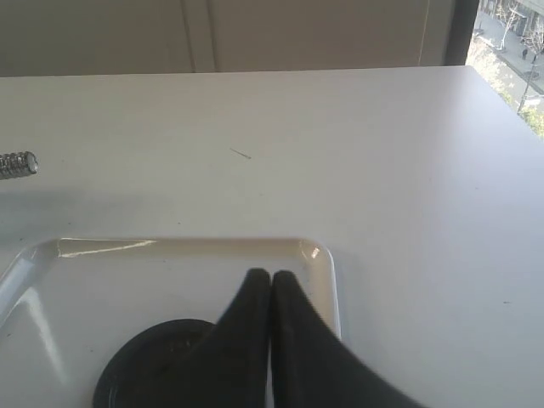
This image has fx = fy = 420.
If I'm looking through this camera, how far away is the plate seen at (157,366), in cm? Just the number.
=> 26.4
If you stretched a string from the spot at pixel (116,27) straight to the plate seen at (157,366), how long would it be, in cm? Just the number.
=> 65.4
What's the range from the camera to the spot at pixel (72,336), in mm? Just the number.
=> 295
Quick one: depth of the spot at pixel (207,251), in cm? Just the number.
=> 35.7
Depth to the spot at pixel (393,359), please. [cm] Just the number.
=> 26.2
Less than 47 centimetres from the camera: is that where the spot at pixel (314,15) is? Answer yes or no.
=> No
